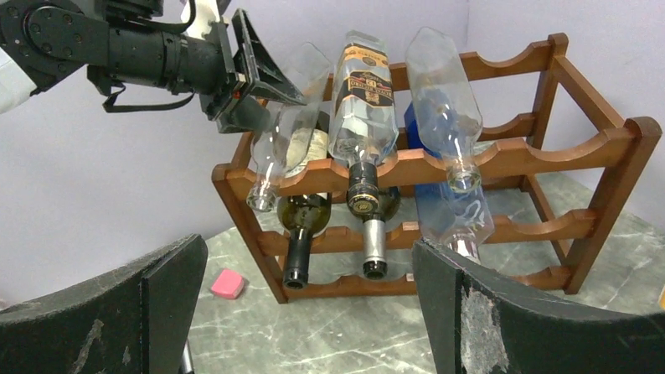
Does the end effector need a leftward or rightward shift to align with the labelled bottle seen at [363, 125]?
Answer:
right
Does the end effector need a leftward or rightward shift to align with the wine rack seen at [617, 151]?
Answer:
right
How far must the jaws travel forward to reach the level of the labelled bottle seen at [363, 125]?
Answer:
roughly 0.224 meters
What forward distance along the approach axis separates the fingertips from the wine rack?
Answer:
roughly 0.173 meters
